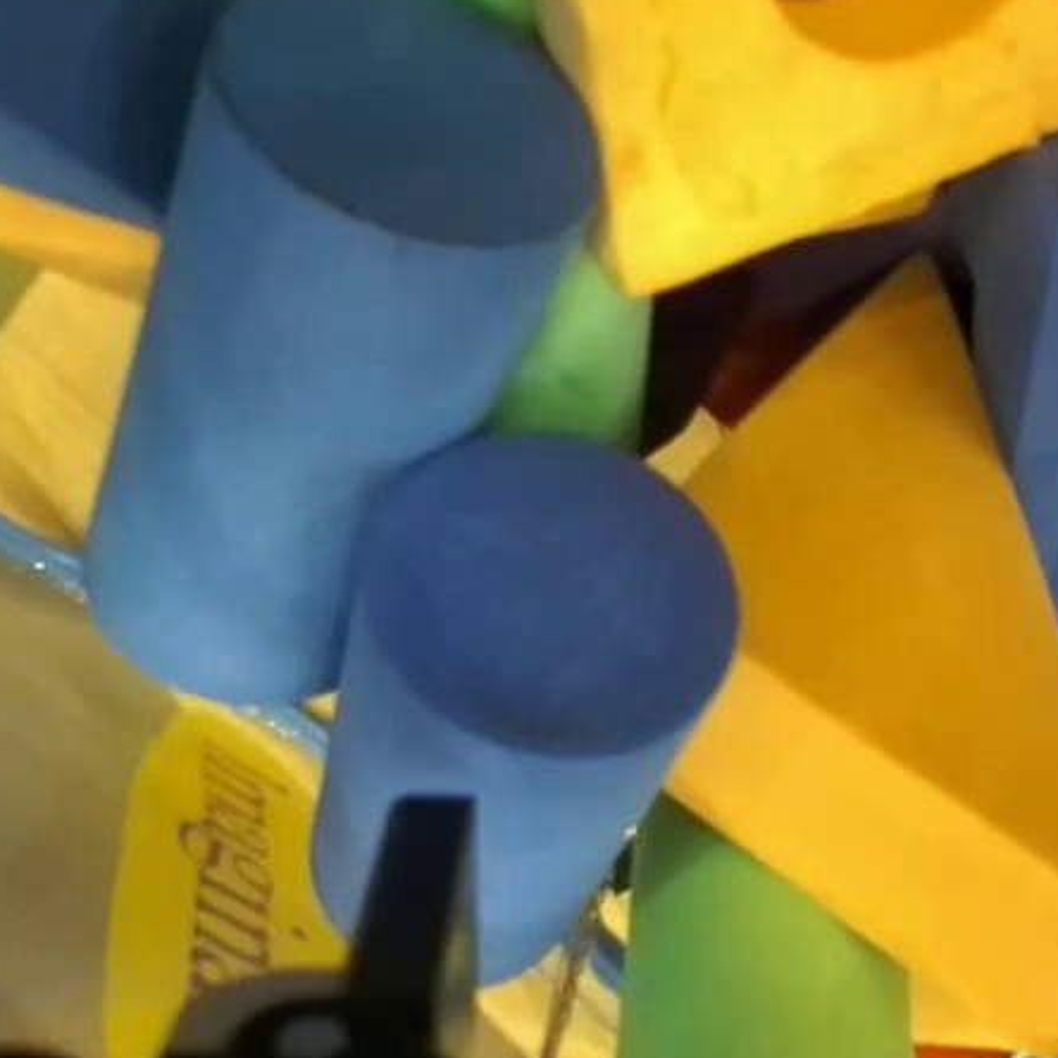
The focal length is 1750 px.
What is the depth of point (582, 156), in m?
0.171
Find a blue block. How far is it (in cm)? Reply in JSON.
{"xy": [387, 189], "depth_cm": 15.9}
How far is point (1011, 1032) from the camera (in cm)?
20.9
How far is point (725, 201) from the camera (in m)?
0.186
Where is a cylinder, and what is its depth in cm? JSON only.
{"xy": [768, 1004], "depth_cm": 20.5}
